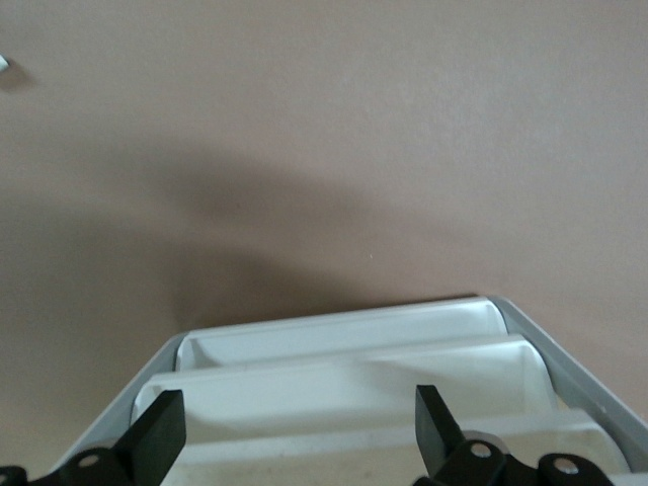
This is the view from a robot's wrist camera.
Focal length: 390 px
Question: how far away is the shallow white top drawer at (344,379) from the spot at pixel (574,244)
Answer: 8.4 inches

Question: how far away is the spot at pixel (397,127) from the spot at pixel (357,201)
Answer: 2.5 inches

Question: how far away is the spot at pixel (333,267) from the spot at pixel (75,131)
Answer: 8.9 inches

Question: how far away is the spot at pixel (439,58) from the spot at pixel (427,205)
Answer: 4.2 inches

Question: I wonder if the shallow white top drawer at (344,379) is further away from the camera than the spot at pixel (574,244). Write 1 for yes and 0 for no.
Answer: 0

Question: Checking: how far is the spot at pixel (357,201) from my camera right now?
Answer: 12.1 inches

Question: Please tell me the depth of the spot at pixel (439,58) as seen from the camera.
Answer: 11.0 inches

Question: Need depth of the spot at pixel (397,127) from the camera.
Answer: 11.5 inches

